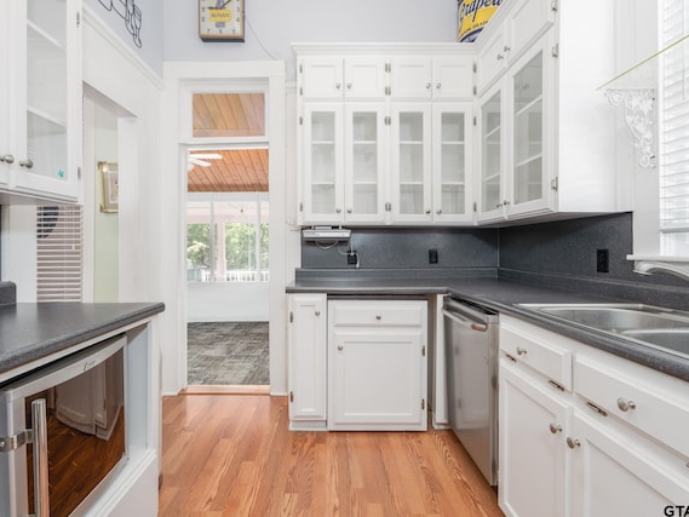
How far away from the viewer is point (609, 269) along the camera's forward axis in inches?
72.7

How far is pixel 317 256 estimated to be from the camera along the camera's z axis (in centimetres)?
297

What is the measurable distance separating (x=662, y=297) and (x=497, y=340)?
644 millimetres

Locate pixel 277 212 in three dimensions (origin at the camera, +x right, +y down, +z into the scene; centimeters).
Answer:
(-51, -35, 296)

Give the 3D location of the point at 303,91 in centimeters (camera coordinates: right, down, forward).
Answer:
(-28, -113, 260)

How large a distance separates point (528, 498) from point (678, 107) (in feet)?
5.08

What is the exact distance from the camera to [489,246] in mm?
3026

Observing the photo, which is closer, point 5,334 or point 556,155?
point 5,334

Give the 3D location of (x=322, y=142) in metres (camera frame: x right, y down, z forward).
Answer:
(-0.15, -0.80, 2.67)

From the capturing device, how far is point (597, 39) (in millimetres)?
1714

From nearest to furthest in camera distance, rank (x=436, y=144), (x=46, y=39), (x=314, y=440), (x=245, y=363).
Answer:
(x=46, y=39), (x=314, y=440), (x=436, y=144), (x=245, y=363)

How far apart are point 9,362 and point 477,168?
260 centimetres

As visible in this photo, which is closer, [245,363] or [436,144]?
[436,144]

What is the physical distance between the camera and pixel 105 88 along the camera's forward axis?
7.26 ft

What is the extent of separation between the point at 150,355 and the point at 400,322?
136 cm

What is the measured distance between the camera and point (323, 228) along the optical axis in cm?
277

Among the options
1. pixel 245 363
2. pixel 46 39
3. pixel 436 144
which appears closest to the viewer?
pixel 46 39

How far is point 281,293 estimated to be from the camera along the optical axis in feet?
9.74

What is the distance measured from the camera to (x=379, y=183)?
2.65 metres

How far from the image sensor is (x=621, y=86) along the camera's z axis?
5.34 ft

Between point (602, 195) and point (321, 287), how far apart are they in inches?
58.8

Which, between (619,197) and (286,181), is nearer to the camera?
(619,197)

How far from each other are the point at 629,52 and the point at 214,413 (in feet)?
9.86
